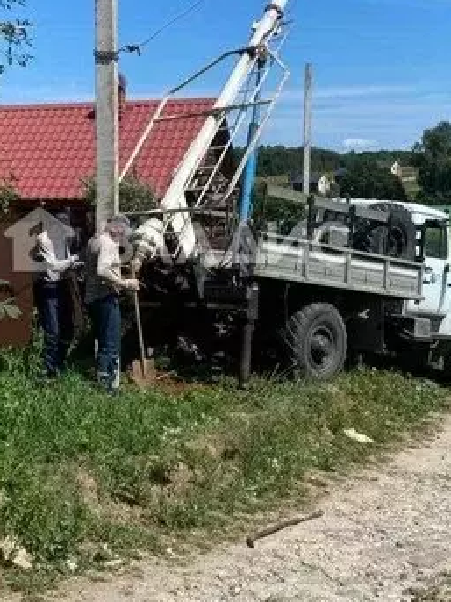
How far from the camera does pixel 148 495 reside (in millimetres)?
7184

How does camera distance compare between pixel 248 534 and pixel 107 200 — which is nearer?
pixel 248 534

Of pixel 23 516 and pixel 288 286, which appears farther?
pixel 288 286

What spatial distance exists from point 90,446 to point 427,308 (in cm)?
801

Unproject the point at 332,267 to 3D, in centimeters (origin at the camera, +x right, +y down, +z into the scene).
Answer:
(119, -38, 1245)

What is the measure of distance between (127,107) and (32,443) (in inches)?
532

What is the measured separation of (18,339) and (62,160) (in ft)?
28.0

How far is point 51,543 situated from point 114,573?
0.39 m

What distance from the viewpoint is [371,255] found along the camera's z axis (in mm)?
13054

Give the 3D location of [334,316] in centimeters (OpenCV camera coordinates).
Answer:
(121, 17, 1246)

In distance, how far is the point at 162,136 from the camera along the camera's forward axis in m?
18.5

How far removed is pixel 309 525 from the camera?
294 inches

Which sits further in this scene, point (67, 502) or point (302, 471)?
point (302, 471)

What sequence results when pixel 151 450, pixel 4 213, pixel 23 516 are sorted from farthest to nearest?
pixel 4 213, pixel 151 450, pixel 23 516

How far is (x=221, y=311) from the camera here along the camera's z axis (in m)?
11.6

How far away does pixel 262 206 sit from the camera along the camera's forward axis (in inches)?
560

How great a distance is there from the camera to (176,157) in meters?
17.6

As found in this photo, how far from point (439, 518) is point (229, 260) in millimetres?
4227

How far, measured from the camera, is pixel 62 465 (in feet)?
22.5

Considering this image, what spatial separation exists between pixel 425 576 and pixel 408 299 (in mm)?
7627

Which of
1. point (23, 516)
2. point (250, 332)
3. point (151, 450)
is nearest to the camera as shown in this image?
point (23, 516)

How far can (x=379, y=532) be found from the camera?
7418mm

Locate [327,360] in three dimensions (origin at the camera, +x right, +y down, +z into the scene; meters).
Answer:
(1.12, 0.65, 12.41)
